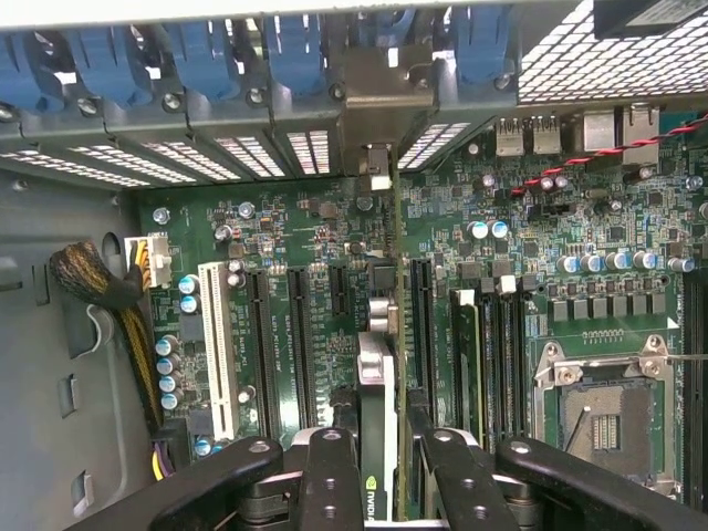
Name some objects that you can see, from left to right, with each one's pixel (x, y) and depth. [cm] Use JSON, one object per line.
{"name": "black cable bundle", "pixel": [80, 269], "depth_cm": 14.8}
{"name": "green motherboard", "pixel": [555, 316], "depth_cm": 22.1}

